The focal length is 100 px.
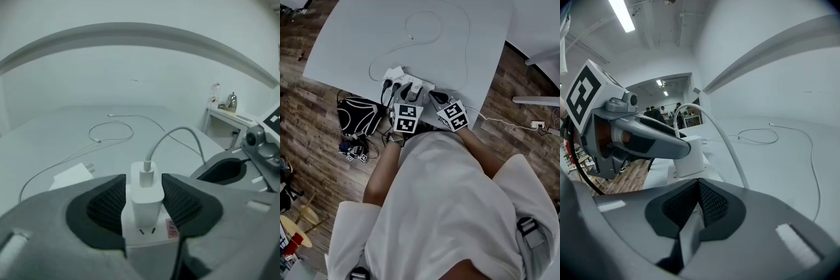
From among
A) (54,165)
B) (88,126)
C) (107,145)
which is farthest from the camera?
(88,126)

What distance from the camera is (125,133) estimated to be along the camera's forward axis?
0.392m

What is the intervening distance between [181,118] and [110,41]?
99.6 centimetres

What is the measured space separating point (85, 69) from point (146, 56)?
64.1cm

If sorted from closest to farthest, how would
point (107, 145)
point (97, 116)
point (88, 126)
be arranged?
1. point (107, 145)
2. point (88, 126)
3. point (97, 116)

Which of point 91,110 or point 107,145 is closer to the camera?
point 107,145

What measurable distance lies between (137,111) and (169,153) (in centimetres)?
49.3

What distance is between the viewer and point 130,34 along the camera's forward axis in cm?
66.2

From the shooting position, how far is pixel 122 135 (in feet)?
1.233

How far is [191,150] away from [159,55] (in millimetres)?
978

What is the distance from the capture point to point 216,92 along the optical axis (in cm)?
88.3

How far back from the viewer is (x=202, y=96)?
0.960 m

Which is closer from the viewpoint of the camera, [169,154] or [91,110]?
[169,154]

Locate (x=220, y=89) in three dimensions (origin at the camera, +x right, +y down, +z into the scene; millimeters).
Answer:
(974, -580, 909)

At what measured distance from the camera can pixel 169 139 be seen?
0.362 metres

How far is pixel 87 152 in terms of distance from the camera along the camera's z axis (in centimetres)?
27.4

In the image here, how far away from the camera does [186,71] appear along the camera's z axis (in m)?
0.836

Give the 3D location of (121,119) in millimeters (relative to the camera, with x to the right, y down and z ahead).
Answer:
(-103, -112, 535)

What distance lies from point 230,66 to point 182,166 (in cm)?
146.0

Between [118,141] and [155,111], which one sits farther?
[155,111]

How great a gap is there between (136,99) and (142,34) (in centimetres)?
67.0

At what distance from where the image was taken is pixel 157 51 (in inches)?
29.40

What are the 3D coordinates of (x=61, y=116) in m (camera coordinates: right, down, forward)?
(-0.509, -0.138, 0.554)
